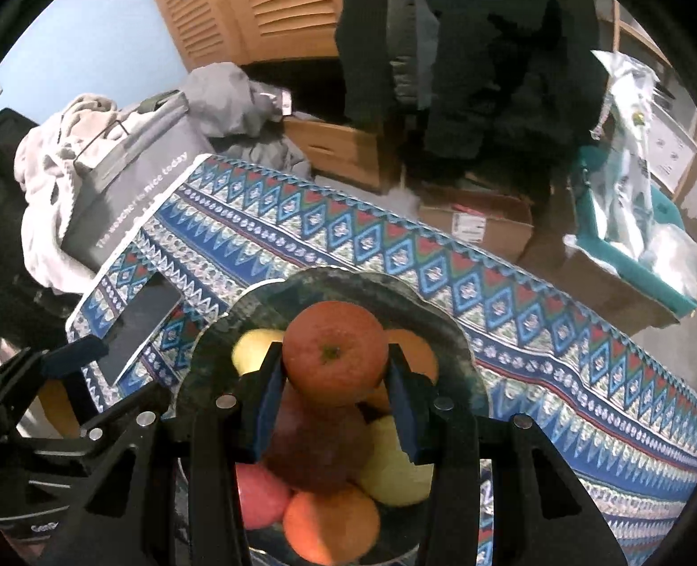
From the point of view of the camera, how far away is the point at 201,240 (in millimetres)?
327

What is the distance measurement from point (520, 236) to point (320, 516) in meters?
0.621

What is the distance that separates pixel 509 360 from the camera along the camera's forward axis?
0.204 meters

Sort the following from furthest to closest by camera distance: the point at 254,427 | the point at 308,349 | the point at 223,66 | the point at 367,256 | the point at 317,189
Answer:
the point at 223,66
the point at 317,189
the point at 367,256
the point at 308,349
the point at 254,427

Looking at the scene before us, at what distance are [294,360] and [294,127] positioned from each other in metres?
0.815

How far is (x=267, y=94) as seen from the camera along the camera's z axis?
23.70 inches

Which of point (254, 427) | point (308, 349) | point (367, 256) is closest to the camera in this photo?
point (254, 427)

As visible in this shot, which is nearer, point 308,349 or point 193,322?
point 308,349

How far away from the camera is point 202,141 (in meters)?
0.408

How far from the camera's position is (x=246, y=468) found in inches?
5.47

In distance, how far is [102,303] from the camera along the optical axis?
290mm

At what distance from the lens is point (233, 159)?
14.67 inches

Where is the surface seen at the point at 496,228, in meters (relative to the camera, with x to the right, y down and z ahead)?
(0.327, -0.119, 0.537)

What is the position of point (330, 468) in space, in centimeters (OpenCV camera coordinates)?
(-0.9, 10.3, 12.8)

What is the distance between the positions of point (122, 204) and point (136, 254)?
4.29 inches

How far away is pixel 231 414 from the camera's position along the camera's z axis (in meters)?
0.069

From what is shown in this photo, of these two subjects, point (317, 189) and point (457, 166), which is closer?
point (317, 189)

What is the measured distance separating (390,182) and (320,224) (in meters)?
0.553

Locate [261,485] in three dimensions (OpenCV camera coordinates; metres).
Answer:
(-0.053, 0.129, 0.133)

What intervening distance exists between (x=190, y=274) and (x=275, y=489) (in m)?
0.268

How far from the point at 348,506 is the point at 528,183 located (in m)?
0.738

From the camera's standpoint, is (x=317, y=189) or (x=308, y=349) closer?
(x=308, y=349)

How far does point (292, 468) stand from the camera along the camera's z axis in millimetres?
128
